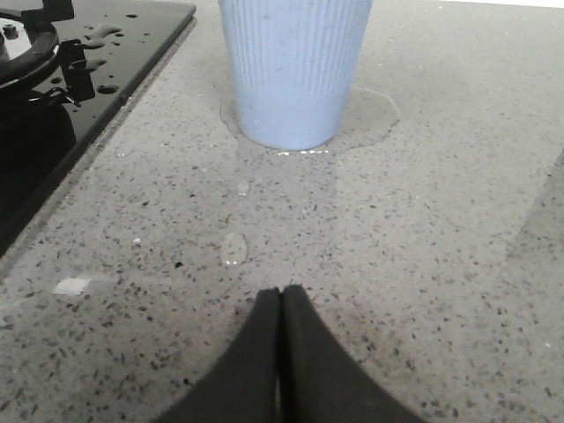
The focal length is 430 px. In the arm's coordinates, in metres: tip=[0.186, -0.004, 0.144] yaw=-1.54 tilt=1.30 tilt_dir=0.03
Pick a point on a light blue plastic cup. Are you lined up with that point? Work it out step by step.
Light blue plastic cup: pixel (293, 48)
Where the gripper would land, going straight down: (287, 368)
Error right in the image ≈ 0.004 m
Error up in the image ≈ 0.108 m
Image right, in the arm's axes = (cos(yaw), sin(yaw)) = (cos(-1.54), sin(-1.54)) = (0.031, -1.000)
Image up, in the arm's axes = (-sin(yaw), cos(yaw)) = (1.000, 0.031)
Move = error right × image right + error up × image up = 0.004 × (0.031, -1.000) + 0.108 × (1.000, 0.031) = (0.108, -0.001) m
Target = tip + move = (0.186, -0.004) + (0.108, -0.001) = (0.294, -0.005) m
Distance to move = √(0.108² + (-0.001)²) = 0.108 m
Lined up (within 0.02 m)? 0.108 ≥ 0.02, so no
